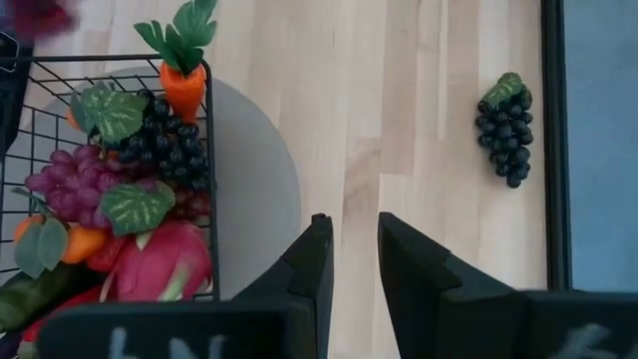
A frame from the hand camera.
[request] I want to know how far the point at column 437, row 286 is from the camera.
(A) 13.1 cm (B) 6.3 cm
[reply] B
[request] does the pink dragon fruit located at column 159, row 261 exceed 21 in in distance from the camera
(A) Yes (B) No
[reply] B
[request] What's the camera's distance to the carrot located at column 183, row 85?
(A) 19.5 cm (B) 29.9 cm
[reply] B
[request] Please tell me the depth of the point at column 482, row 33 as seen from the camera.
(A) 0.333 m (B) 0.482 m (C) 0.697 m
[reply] B
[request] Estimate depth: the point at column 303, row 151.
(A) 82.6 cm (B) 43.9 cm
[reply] B
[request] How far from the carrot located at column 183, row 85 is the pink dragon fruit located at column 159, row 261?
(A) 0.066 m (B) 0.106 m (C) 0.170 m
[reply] C
